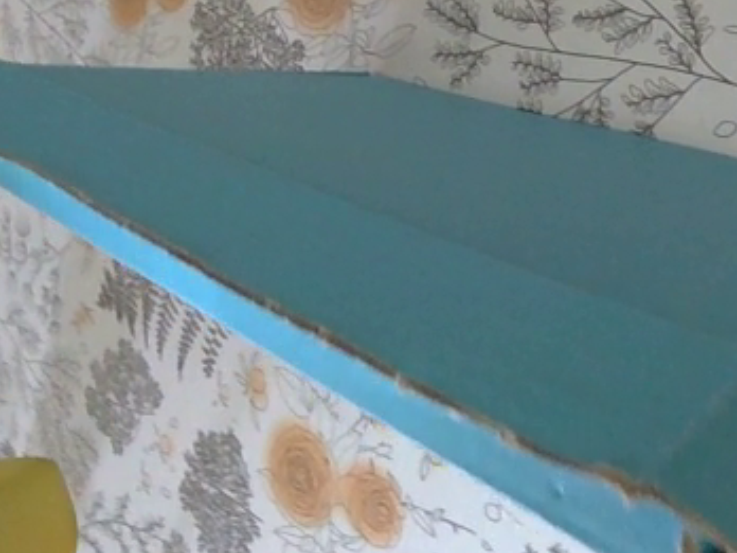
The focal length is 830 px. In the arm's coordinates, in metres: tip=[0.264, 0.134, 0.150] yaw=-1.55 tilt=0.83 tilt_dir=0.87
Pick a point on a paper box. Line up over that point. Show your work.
Paper box: at (657, 337)
Where the gripper would land: (519, 478)
Gap right in the picture ≈ 0.018 m
Gap up in the picture ≈ 0.018 m
Picture right, in the arm's axes = (cos(yaw), sin(yaw)) = (cos(-1.55), sin(-1.55)) = (0.021, -1.000)
Picture up, in the arm's axes = (-sin(yaw), cos(yaw)) = (1.000, 0.021)
Move = gap right · picture right + gap up · picture up = 0.018 · (0.021, -1.000) + 0.018 · (1.000, 0.021) = (0.018, -0.018) m
New position = tip + move = (0.264, 0.134) + (0.018, -0.018) = (0.282, 0.116) m
Distance to move = √(0.018² + (-0.018)²) = 0.025 m
Lined up before moving (within 0.02 m)? 0.025 ≥ 0.02, so no
